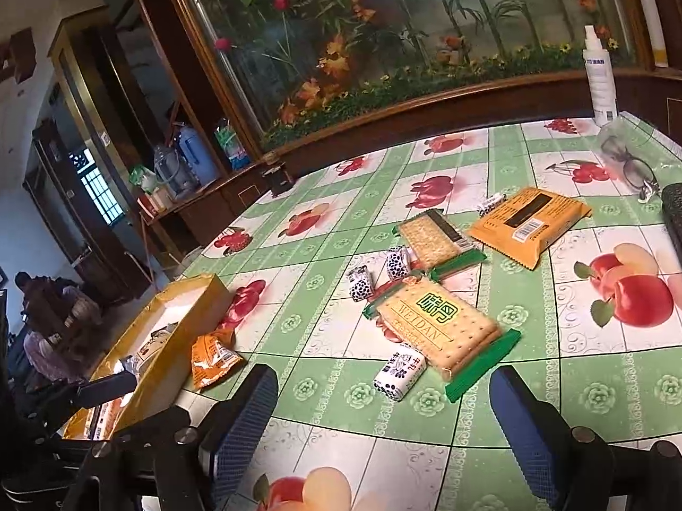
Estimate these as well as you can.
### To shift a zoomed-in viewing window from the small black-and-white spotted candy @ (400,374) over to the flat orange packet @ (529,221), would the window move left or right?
Right

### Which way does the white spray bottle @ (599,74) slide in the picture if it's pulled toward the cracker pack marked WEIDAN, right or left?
Left

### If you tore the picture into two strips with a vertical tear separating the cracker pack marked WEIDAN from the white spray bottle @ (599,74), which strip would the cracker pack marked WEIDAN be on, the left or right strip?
Left

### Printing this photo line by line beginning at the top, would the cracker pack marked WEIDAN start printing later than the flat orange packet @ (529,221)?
Yes

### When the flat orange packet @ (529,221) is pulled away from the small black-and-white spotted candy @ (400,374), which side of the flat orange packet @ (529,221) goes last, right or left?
Left

